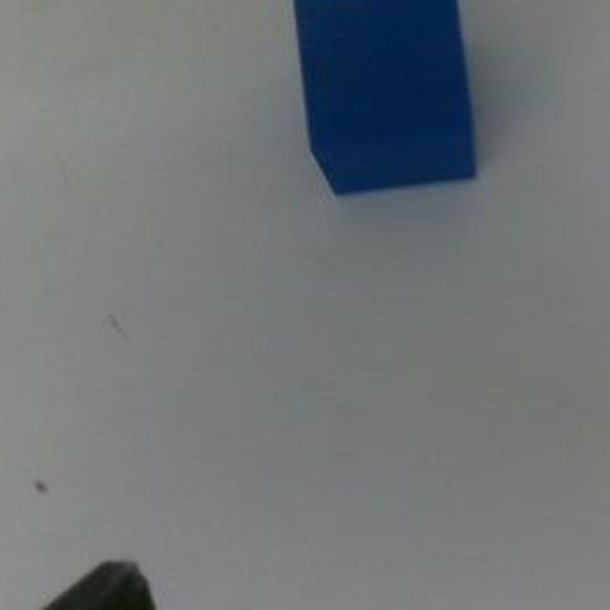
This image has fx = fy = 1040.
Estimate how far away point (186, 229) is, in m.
0.364
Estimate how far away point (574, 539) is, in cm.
33.9
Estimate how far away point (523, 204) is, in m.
0.355
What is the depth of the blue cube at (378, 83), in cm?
30.8
